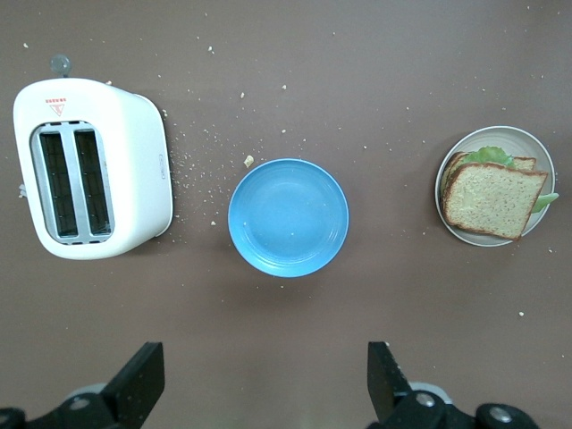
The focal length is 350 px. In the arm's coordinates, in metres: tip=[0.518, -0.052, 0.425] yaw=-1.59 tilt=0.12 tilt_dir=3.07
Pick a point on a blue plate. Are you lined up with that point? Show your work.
Blue plate: pixel (289, 214)
Going straight down, the gripper lands at: (284, 204)
Offset right in the picture ≈ 0.008 m
Offset up in the picture ≈ -0.019 m
Picture right, in the arm's axes = (cos(yaw), sin(yaw)) = (cos(-1.59), sin(-1.59)) = (-0.019, -1.000)
Picture up, in the arm's axes = (-sin(yaw), cos(yaw)) = (1.000, -0.019)
Move = offset right * picture right + offset up * picture up = 0.008 * (-0.019, -1.000) + (-0.019) * (1.000, -0.019) = (-0.019, -0.008) m
New position = tip + move = (0.518, -0.052) + (-0.019, -0.008) = (0.499, -0.060) m
Distance to move = sqrt((-0.019)^2 + (-0.008)^2) = 0.021 m
Lined up (within 0.02 m)? 0.021 >= 0.02, so no
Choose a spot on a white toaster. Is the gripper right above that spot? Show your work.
White toaster: pixel (90, 138)
Going straight down, the gripper lands at: (284, 204)
Offset right in the picture ≈ -0.239 m
Offset up in the picture ≈ 0.110 m
Picture right, in the arm's axes = (cos(yaw), sin(yaw)) = (cos(-1.59), sin(-1.59)) = (-0.019, -1.000)
Picture up, in the arm's axes = (-sin(yaw), cos(yaw)) = (1.000, -0.019)
Move = offset right * picture right + offset up * picture up = -0.239 * (-0.019, -1.000) + 0.110 * (1.000, -0.019) = (0.115, 0.237) m
New position = tip + move = (0.518, -0.052) + (0.115, 0.237) = (0.633, 0.185) m
Distance to move = sqrt(0.115^2 + 0.237^2) = 0.263 m
Lined up (within 0.02 m)? 0.263 >= 0.02, so no
